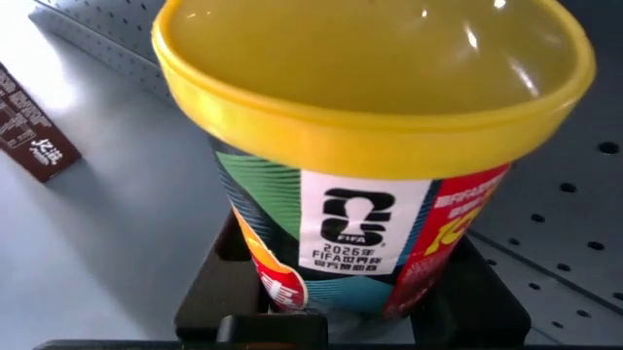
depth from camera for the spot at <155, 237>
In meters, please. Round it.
0.28 m
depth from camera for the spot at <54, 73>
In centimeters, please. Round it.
43 cm
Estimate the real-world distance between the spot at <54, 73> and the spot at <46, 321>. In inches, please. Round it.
14 in
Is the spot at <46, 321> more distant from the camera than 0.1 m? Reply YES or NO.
YES
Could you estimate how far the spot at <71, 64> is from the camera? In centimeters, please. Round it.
44 cm
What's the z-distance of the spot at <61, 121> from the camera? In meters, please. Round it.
0.37 m
